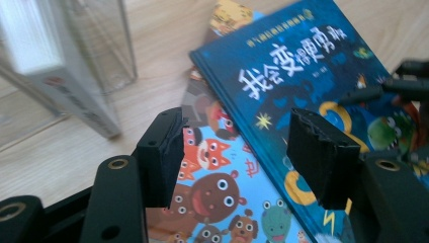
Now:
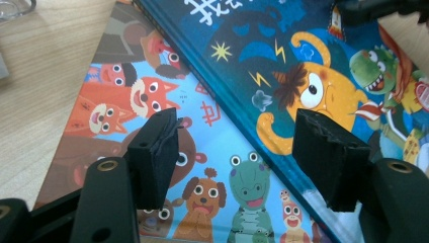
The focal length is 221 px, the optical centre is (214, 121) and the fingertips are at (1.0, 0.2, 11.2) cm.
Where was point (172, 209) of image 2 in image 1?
[221, 236]
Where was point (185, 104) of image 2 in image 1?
[234, 161]
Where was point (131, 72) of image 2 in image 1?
[198, 134]
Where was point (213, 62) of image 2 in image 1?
[257, 129]
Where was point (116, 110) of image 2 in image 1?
[188, 163]
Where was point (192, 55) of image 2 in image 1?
[242, 122]
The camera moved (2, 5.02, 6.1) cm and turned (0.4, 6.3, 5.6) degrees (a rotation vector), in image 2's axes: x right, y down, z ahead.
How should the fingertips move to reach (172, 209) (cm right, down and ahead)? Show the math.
In image 1: (221, 236)
Lens distortion: small
With the camera's turn undone = (221, 236) rotated by (-0.4, -6.3, -5.6) degrees = (208, 238)
Parallax in x = 208 − 172 = 36 px
Pixels from centre = 208 − 214 = -6 px
Depth = (focal length × move right − pixels from centre × move ahead) ÷ parallax = (221 × 2 − (-6) × 6.1) ÷ 36 = (442 − (-36.6)) ÷ 36 = 478.6 ÷ 36 = 13.3 cm
Right of the camera = (x − centre x) × depth ÷ focal length = (172 − 214) × 13.3 ÷ 221 = -2.5 cm
Down from the camera = (y − centre y) × depth ÷ focal length = (209 − 121) × 13.3 ÷ 221 = 5.3 cm
From the fingertips = (right, down, depth) − fingertips = (-2.5, 5.3, 13.3) − (1.0, 0.2, 11.2) = (-3.5, 5.1, 2.1) cm
Between the fingers? no
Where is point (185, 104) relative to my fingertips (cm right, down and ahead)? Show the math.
In image 1: (234, 161)
Lens distortion: small
With the camera's turn undone = (234, 161) rotated by (-0.4, -6.3, -5.6) degrees = (214, 161)
Parallax in y = 161 − 104 = 57 px
Pixels from centre = 161 − 121 = 40 px
Depth = (focal length × move down − pixels from centre × move ahead) ÷ parallax = (221 × 5.02 − 40 × 6.1) ÷ 57 = (1109.42 − 244) ÷ 57 = 865.42 ÷ 57 = 15.2 cm
Right of the camera = (x − centre x) × depth ÷ focal length = (185 − 214) × 15.2 ÷ 221 = -2.0 cm
Down from the camera = (y − centre y) × depth ÷ focal length = (104 − 121) × 15.2 ÷ 221 = -1.2 cm
From the fingertips = (right, down, depth) − fingertips = (-2.0, -1.2, 15.2) − (1.0, 0.2, 11.2) = (-3.0, -1.4, 4.0) cm
Between the fingers? no
